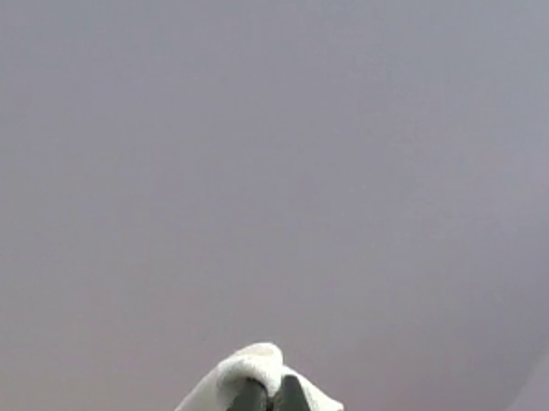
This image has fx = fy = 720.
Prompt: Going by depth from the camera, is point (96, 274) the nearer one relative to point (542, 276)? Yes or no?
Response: Yes.

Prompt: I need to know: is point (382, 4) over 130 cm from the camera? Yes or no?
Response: No.

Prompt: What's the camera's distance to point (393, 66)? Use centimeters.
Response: 70.4 cm.

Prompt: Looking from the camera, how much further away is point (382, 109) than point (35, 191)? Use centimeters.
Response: 10.1 cm.

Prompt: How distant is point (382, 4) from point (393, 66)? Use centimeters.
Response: 6.2 cm.

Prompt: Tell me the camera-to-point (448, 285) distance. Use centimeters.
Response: 88.0 cm.

